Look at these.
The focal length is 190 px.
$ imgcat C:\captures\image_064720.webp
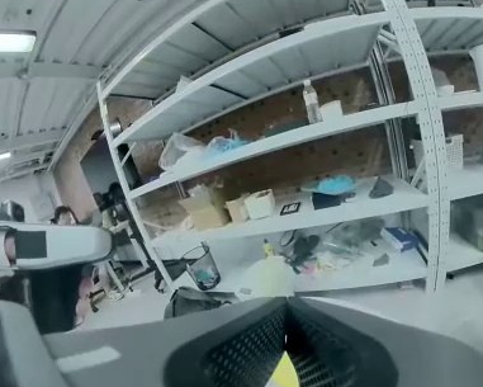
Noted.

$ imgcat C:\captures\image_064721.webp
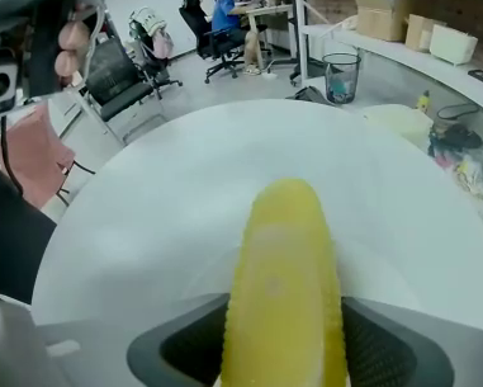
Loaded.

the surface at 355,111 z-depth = 3 ft
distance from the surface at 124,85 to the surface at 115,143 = 2 ft
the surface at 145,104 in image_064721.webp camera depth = 8 ft
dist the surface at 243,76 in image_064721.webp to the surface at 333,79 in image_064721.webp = 5 ft
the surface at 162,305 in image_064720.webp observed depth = 5 ft
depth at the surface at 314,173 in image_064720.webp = 5 ft
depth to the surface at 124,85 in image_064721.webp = 5 ft
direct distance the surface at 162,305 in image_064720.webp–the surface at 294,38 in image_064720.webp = 7 ft
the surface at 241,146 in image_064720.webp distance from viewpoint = 3 ft
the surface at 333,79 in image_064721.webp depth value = 3 ft
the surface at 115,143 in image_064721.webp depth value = 6 ft
